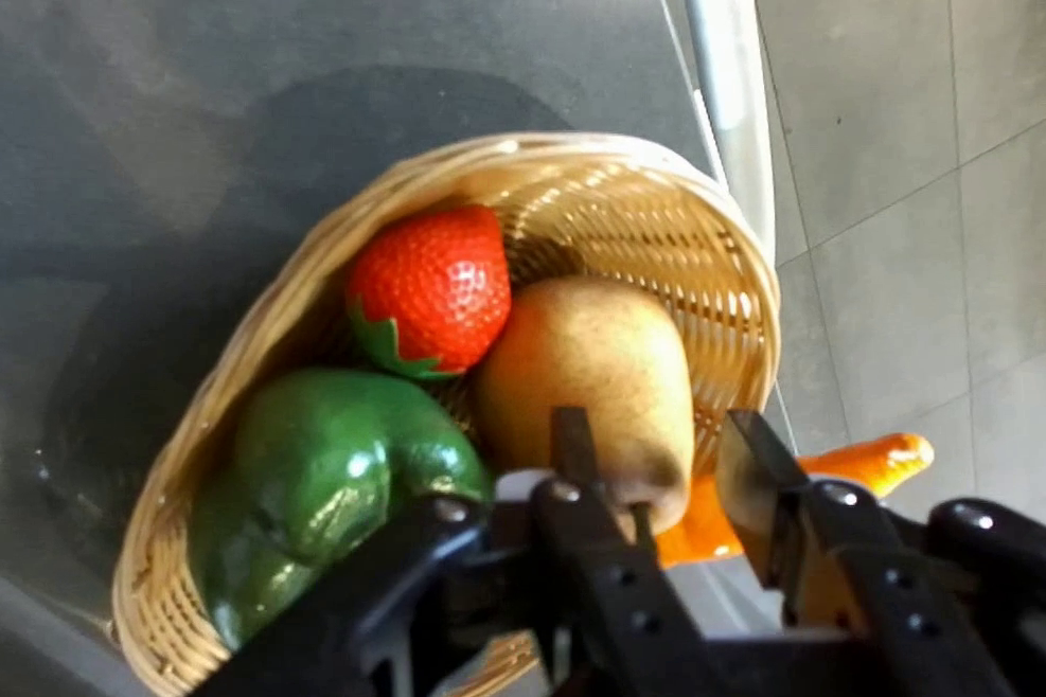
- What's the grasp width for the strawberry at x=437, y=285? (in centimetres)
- 4.2 cm
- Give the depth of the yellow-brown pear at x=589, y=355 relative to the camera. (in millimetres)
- 196 mm
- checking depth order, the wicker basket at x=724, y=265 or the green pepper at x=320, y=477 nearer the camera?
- the green pepper
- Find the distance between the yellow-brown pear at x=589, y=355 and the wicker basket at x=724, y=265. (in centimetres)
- 4.5 cm
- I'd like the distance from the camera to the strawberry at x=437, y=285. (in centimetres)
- 19.0 cm
